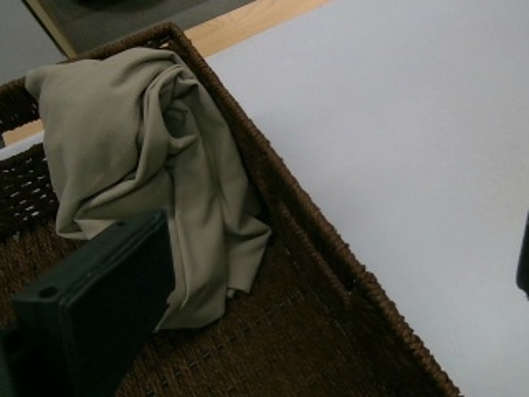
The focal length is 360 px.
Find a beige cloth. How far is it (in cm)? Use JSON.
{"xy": [141, 149], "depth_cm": 21.7}
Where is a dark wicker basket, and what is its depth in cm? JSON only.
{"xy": [313, 336], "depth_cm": 25.5}
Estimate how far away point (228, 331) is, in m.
0.26
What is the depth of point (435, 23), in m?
0.44
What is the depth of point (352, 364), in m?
0.24
